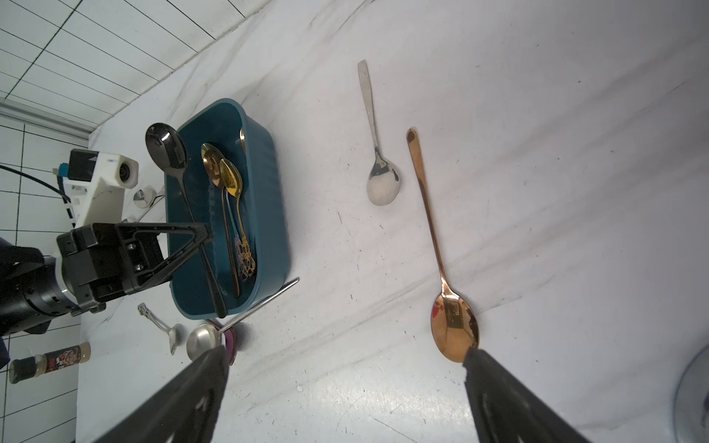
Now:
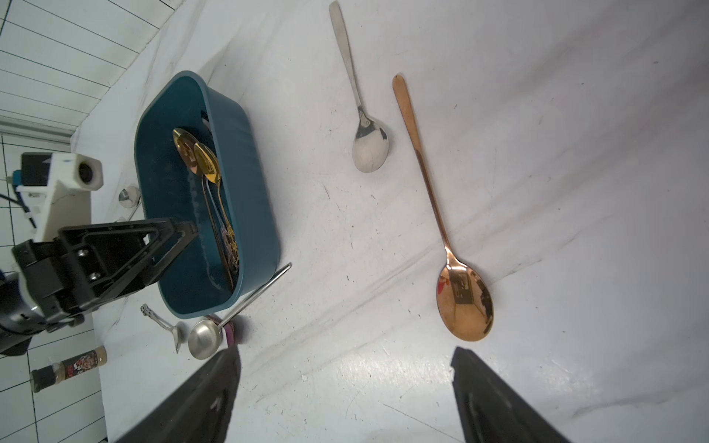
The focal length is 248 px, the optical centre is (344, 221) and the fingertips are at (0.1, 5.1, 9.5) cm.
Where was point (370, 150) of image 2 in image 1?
[383, 187]
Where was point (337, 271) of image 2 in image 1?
[342, 289]
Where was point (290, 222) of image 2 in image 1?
[303, 240]
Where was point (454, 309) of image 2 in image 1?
[445, 333]
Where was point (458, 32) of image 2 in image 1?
[464, 102]
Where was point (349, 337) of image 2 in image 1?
[347, 352]
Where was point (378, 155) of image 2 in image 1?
[389, 192]
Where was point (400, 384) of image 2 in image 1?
[391, 400]
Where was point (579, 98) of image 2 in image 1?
[556, 169]
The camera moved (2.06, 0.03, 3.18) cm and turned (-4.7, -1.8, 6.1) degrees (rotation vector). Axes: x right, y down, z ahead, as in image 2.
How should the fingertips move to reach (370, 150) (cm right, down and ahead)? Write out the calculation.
Match in image 1: (383, 187)
Lens distortion: small
Corrected for the turn = (383, 187) rotated by (4.7, 1.8, -6.1) degrees = (387, 161)
Parallax in x = 387 - 370 = 17 px
Pixels from centre = 387 - 344 = 43 px
Depth = (focal length * move right - pixels from centre * move ahead) / parallax = (248 * 2.06 - 43 * 3.18) / 17 = (510.88 - 136.74) / 17 = 374.14 / 17 = 22.0 cm
Right of the camera: about 2.3 cm
Down from the camera: about -5.8 cm
From the fingertips = (right, down, depth) - fingertips = (2.3, -5.8, 22.0) - (0.1, 5.1, 9.5) = (2.2, -10.9, 12.5) cm
Between the fingers? no
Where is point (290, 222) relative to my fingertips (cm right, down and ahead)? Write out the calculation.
Match in image 1: (303, 240)
Lens distortion: small
Corrected for the turn = (303, 240) rotated by (4.7, 1.8, -6.1) degrees = (312, 223)
Parallax in x = 312 - 290 = 22 px
Pixels from centre = 312 - 344 = -32 px
Depth = (focal length * move right - pixels from centre * move ahead) / parallax = (248 * 2.06 - (-32) * 3.18) / 22 = (510.88 - (-101.76)) / 22 = 612.64 / 22 = 27.8 cm
Right of the camera = (x - centre x) * depth / focal length = (290 - 344) * 27.8 / 248 = -6.1 cm
Down from the camera = (y - centre y) * depth / focal length = (222 - 221) * 27.8 / 248 = 0.1 cm
From the fingertips = (right, down, depth) - fingertips = (-6.1, 0.1, 27.8) - (0.1, 5.1, 9.5) = (-6.2, -5.0, 18.3) cm
Between the fingers? no
